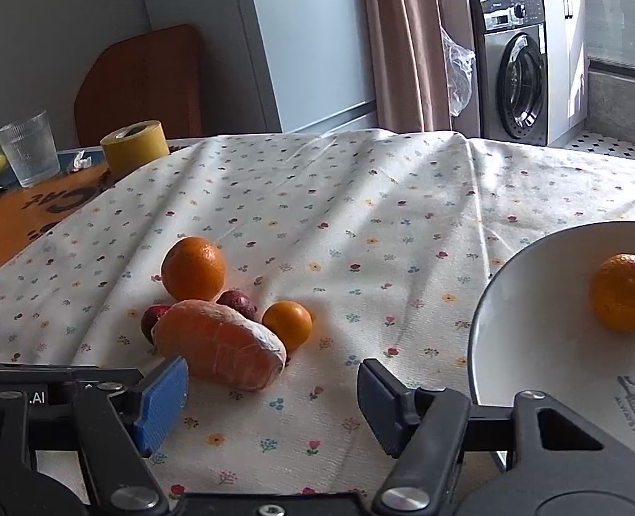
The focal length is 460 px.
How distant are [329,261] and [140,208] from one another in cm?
21.8

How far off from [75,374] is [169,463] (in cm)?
7.4

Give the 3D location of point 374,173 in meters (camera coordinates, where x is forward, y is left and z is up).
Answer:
(0.382, -0.048, 0.070)

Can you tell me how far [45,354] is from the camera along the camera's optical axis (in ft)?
0.838

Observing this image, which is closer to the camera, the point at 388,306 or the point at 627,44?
the point at 388,306

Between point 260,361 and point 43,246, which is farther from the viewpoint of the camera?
point 43,246

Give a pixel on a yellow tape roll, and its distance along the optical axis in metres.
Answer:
[134,144], 0.498 metres

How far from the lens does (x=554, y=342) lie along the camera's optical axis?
19.8 cm

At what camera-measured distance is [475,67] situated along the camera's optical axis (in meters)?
1.432

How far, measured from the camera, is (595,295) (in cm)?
20.0

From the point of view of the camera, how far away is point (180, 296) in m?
0.274

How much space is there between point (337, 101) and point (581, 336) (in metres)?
0.995

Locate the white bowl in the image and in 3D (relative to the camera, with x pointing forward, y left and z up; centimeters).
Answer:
(536, 280), at (21.0, -10.8, -1.1)

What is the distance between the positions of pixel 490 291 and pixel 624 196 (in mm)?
227

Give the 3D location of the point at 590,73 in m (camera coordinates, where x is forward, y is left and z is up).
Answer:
(2.120, -1.568, 1.023)

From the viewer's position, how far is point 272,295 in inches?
10.83

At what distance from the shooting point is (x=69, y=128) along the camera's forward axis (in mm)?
1165

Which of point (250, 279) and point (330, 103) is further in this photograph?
point (330, 103)

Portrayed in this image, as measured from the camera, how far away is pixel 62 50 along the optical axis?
3.497 ft
